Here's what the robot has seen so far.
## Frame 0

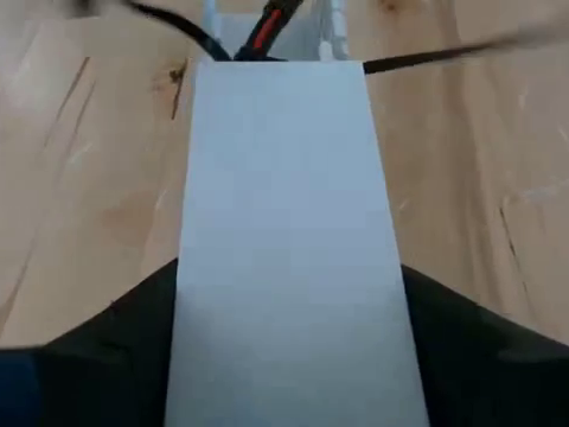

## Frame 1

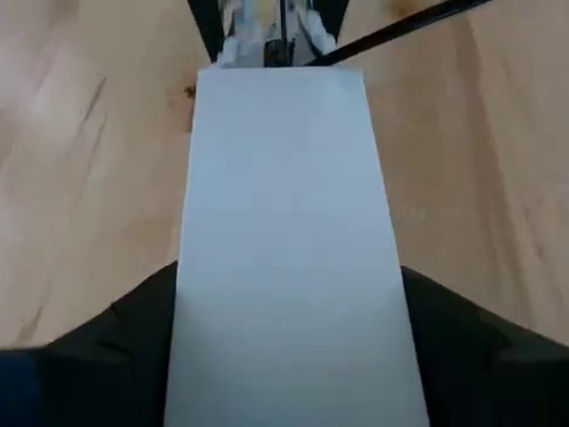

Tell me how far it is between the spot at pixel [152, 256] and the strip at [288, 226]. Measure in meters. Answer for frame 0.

0.071 metres

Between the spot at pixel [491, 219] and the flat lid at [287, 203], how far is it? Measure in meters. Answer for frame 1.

0.093 metres

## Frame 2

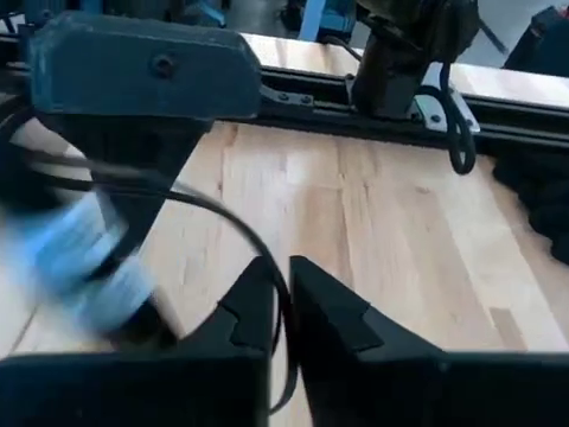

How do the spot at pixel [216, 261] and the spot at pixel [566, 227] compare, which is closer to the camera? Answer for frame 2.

The spot at pixel [216, 261]

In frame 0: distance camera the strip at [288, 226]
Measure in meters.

0.081 metres

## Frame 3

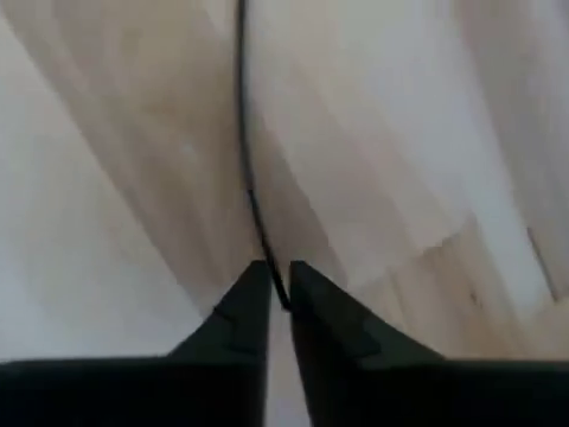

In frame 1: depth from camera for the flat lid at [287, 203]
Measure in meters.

0.087 metres

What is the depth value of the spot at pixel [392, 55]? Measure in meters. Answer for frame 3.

0.097 metres

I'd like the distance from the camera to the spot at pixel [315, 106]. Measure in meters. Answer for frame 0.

0.097 metres

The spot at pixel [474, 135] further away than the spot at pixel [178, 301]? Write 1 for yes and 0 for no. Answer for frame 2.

1

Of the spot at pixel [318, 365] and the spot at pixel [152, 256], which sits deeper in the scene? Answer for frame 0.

The spot at pixel [152, 256]

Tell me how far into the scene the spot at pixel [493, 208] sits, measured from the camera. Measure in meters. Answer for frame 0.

0.143 metres

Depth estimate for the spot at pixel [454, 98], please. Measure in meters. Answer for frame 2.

0.357 metres

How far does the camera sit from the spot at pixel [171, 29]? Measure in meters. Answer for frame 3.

0.088 metres

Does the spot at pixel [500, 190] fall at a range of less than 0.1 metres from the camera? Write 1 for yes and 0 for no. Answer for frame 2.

0

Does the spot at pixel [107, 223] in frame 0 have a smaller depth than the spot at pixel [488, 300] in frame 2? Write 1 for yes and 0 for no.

1

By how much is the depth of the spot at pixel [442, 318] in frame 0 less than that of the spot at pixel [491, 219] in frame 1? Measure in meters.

0.068 metres

